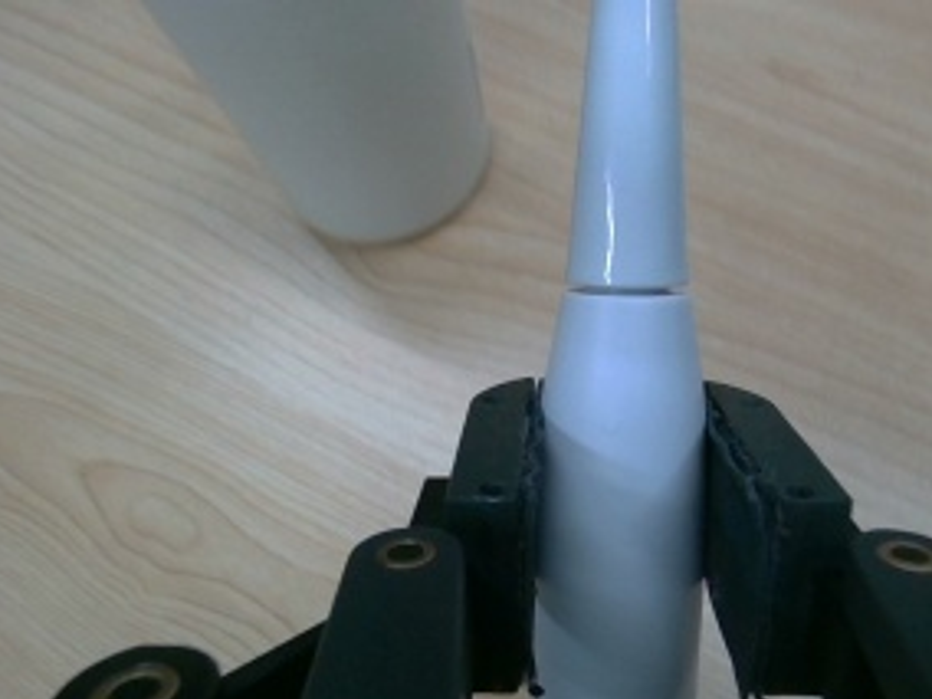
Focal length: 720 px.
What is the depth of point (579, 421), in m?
0.089
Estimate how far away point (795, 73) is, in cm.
23.9
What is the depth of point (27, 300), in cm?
23.0
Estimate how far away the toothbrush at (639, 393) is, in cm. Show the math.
Actual span ≈ 2.0 cm
Endpoints: (544, 392), (702, 395)
Span in pixels = sqrt((702 - 544)^2 + (395 - 392)^2) = 158 px
Distance from the camera = focal length * actual span / span in pixels = 720 * 2.0 / 158 = 9.1 cm
